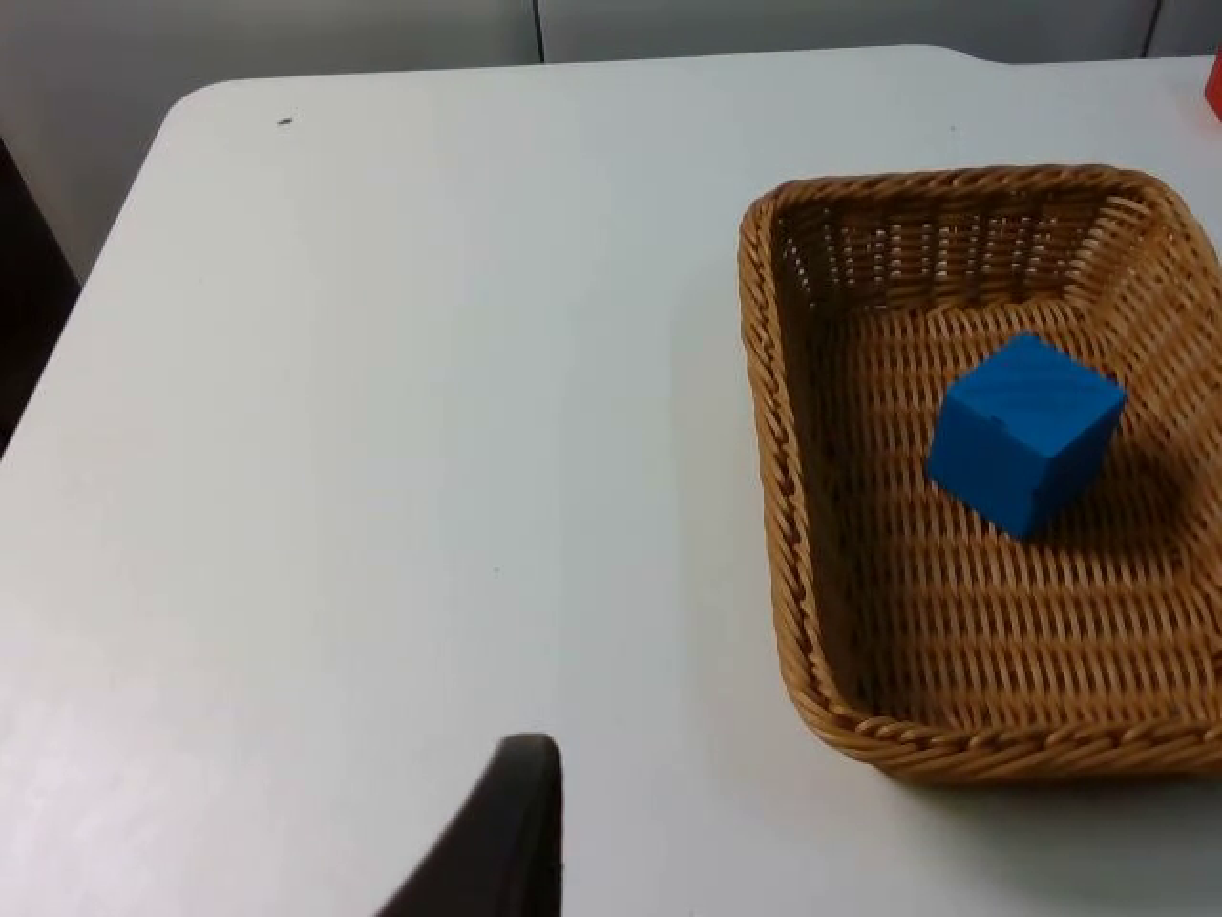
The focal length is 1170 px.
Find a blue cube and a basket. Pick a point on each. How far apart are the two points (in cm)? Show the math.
Blue cube: pixel (1024, 430), depth: about 44.5 cm
Basket: pixel (774, 419), depth: about 45.6 cm
Gap in the image plane: about 9.3 cm
Depth gap = 45.6 - 44.5 = 1.1 cm
Total distance = sqrt(gap in the image plane^2 + depth gap^2) = sqrt(9.3^2 + 1.1^2) = 9.4 cm
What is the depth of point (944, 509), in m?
0.49
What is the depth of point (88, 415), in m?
0.58
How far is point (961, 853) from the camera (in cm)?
40.5
